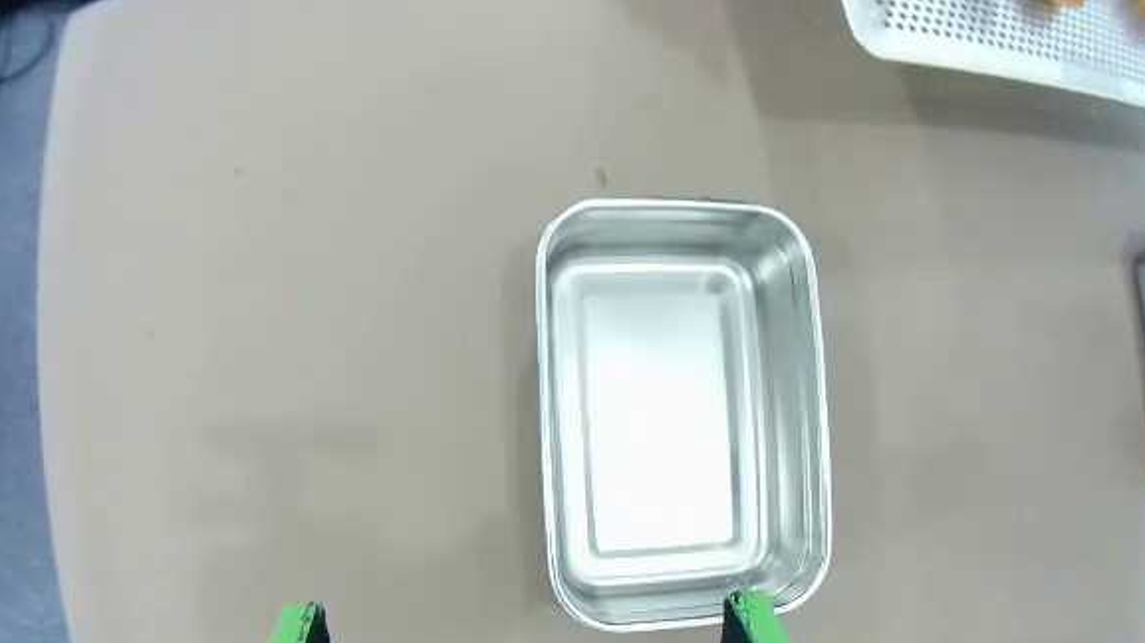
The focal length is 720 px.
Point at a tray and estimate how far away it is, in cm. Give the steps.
Location: (679, 342)
Endpoints: (675, 202), (691, 624)
Size in the image = sqrt((691 - 675)^2 + (624 - 202)^2) = 422 px
Actual size ≈ 19.8 cm
Depth = focal length * actual size / size in the image = 720 * 19.8 / 422 = 33.8 cm
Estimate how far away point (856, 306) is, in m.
0.374
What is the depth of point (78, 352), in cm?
33.2
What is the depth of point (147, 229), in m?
0.339
